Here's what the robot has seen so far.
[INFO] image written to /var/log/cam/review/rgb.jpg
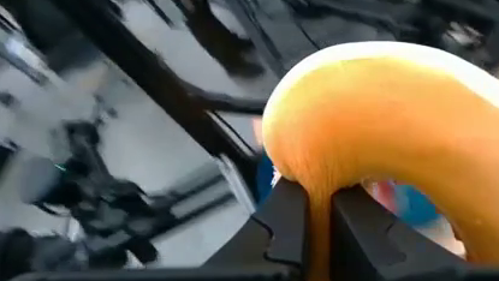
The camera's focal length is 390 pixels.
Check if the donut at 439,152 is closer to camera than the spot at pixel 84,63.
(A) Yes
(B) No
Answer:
A
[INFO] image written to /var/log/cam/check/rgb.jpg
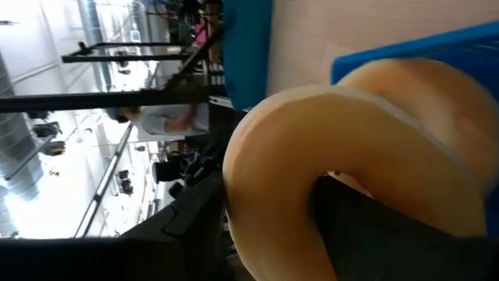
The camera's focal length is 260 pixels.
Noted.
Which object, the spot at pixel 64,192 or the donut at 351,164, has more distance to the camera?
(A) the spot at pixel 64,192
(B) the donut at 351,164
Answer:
A
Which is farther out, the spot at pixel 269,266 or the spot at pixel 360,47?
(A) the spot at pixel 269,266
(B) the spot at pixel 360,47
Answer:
B
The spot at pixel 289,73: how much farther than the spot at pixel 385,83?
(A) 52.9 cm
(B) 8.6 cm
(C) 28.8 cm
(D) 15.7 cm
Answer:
C
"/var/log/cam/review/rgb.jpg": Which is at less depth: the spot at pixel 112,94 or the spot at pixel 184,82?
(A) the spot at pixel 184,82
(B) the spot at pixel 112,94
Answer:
A
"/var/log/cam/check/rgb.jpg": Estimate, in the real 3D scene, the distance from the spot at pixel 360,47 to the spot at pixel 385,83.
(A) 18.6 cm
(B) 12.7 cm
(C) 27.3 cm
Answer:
B
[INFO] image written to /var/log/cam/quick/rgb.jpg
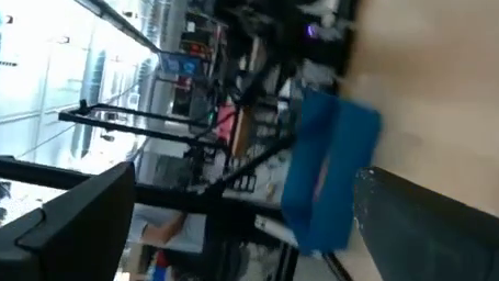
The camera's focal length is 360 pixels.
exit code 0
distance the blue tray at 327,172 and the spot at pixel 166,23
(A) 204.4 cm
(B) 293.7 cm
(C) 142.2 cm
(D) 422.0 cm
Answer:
D
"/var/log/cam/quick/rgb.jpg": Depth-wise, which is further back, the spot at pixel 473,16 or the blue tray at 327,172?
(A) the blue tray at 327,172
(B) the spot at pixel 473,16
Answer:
A
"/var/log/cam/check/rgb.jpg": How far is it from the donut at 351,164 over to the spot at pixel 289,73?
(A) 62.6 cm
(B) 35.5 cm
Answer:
B
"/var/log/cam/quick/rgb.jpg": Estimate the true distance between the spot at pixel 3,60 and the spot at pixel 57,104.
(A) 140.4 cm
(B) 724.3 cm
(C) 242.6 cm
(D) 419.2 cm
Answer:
A
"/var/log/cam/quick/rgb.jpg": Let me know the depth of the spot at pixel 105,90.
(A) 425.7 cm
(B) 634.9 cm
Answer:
A
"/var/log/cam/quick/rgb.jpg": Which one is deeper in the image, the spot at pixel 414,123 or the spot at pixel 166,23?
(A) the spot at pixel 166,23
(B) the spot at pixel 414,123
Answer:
A
